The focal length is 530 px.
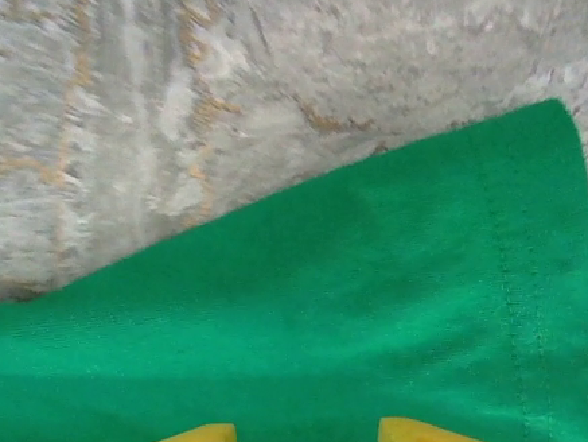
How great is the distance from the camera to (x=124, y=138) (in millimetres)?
134

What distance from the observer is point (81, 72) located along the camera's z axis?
132 mm

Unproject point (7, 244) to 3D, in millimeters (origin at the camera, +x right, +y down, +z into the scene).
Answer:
(-77, 6, 142)

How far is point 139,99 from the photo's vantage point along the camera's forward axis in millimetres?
132

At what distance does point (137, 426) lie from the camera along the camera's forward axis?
14.1 cm

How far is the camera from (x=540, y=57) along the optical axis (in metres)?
0.121

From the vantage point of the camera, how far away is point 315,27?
125mm

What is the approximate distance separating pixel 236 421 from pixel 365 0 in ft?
0.360

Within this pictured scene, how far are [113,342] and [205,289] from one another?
2.8cm

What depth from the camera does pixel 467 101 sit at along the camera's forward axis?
12.4 centimetres

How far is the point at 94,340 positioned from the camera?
5.25 inches

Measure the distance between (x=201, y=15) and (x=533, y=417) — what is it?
0.418 ft

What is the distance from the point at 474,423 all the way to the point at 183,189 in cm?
9.5

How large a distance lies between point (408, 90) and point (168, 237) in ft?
0.230

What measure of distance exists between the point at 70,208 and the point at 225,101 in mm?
50

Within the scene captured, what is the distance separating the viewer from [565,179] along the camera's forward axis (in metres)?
0.120

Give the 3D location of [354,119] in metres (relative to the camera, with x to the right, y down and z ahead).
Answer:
(0.015, -0.024, 0.127)

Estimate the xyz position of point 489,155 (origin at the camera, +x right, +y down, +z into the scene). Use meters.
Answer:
(0.045, -0.015, 0.120)
